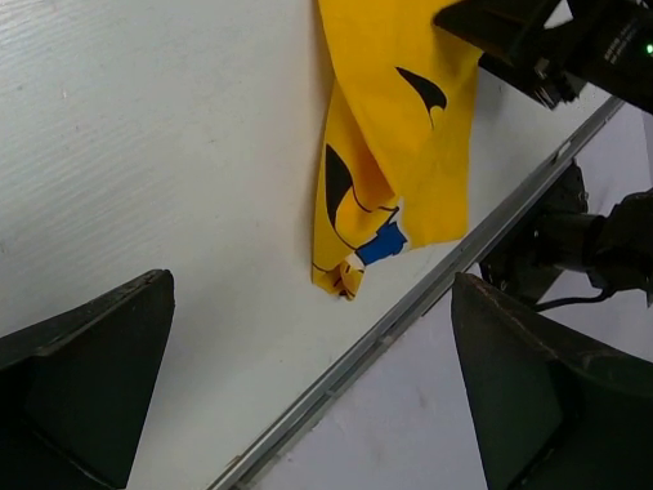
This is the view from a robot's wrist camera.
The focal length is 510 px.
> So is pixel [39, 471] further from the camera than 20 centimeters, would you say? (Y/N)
N
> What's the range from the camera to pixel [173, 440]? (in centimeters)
approx. 32.3 centimeters
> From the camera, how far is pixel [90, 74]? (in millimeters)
approx. 258 millimeters
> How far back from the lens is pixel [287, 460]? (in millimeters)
approx. 380 millimeters
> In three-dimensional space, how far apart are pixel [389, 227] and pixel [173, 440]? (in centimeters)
approx. 20.9 centimeters
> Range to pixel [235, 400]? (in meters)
approx. 0.347 meters
